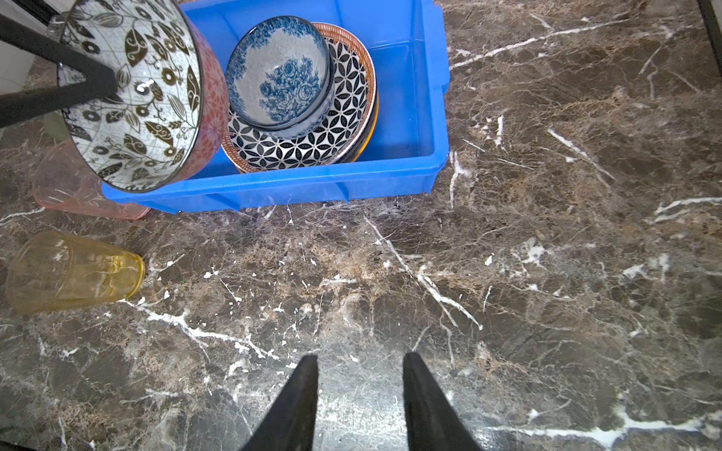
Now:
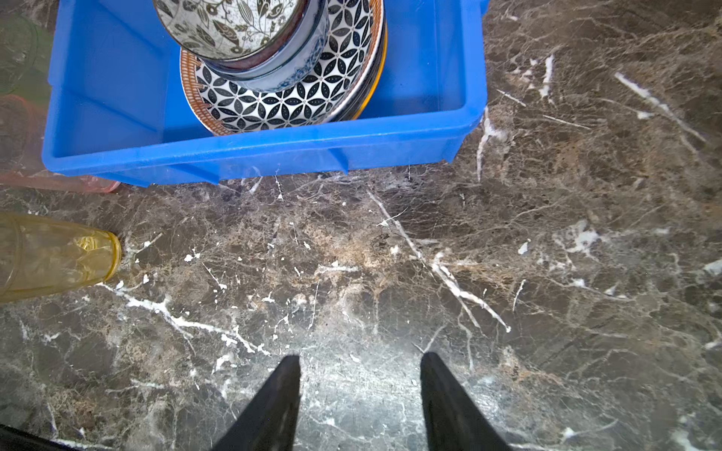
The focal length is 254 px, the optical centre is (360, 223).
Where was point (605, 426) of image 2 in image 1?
[562, 405]
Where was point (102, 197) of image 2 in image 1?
[130, 223]
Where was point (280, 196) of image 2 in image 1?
[290, 221]
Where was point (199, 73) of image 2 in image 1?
[230, 124]
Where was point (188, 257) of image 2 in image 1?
[208, 274]
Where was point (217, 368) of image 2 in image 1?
[230, 373]
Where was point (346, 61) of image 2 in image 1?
[347, 117]
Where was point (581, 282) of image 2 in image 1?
[535, 286]
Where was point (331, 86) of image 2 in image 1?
[335, 135]
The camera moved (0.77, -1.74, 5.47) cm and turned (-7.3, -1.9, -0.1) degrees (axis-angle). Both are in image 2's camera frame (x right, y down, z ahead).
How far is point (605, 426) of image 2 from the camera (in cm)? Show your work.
Match in image 1: (562, 405)
Lens distortion: small, but non-square pixels can throw off triangulation
Estimated depth ~ 19.7 cm
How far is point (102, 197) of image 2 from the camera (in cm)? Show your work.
Match in image 1: (130, 223)
Lens distortion: small
With the camera's turn undone = (130, 223) rotated by (7.3, 1.9, 0.1) degrees = (143, 191)
Disparity in x = 143 - 102 = 41 px
Pixels from centre = 143 - 360 = -217 px
Depth = (focal length * move right - pixels from centre * move ahead) / disparity = (254 * 0.77 - (-217) * 5.47) / 41 = (195.58 - (-1186.99)) / 41 = 1382.57 / 41 = 33.7 cm
